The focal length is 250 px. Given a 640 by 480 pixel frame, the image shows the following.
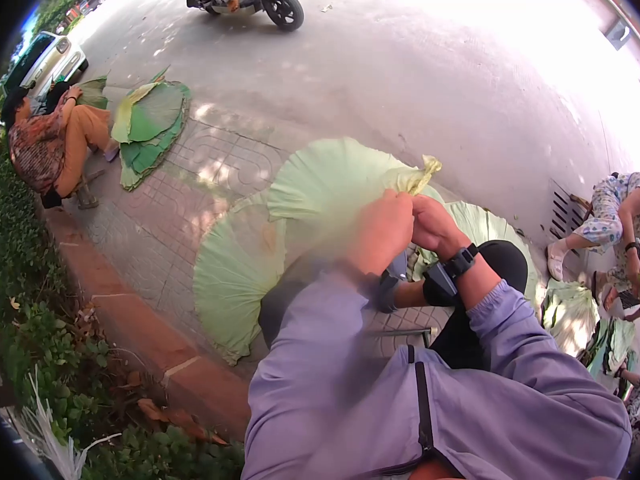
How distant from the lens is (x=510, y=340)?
0.883 feet

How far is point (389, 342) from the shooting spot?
32.09 inches

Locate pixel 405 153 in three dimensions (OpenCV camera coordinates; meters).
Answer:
(0.373, -0.384, 0.996)

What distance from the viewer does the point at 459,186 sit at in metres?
0.982

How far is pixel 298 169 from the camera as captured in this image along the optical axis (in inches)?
36.98

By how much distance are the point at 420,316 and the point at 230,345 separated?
730mm

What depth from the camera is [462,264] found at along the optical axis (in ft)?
1.172

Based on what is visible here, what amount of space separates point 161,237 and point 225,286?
404 mm

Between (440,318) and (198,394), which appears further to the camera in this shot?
(440,318)

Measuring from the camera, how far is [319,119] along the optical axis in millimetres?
1030

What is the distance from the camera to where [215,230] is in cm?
91.0

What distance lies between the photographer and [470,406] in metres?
0.202

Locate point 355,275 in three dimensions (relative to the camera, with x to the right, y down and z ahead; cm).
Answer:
(4.8, 4.7, 32.5)

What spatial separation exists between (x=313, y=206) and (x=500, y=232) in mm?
763

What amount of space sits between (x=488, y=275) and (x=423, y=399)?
235 mm

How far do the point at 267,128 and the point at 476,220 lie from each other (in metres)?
0.947

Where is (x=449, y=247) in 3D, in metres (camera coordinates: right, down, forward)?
(0.223, 0.012, 0.382)

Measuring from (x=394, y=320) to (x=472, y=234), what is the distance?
1.418ft

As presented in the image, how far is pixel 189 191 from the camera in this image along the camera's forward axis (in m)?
0.959
